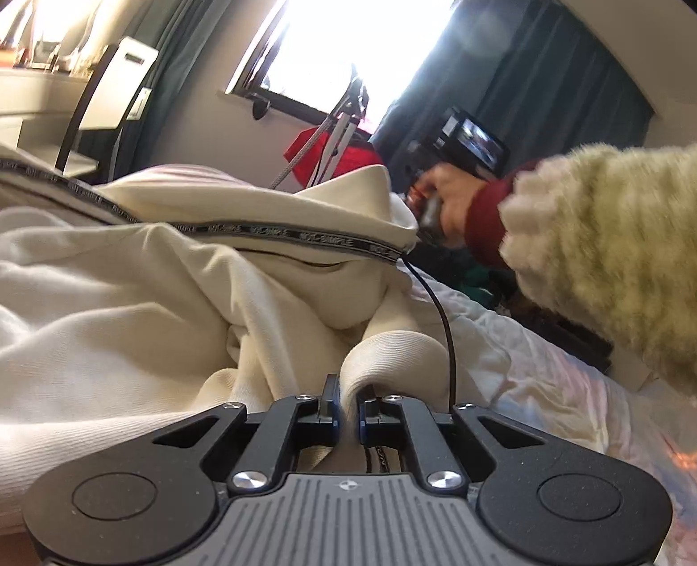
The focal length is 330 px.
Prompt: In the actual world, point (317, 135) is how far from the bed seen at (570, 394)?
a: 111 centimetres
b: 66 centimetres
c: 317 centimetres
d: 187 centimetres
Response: a

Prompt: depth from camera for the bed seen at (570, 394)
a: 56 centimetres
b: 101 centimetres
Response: a

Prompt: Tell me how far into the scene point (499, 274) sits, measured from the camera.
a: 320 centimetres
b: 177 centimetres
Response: b

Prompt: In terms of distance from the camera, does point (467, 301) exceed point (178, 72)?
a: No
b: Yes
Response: a

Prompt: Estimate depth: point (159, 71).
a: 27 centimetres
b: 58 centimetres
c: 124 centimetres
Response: c

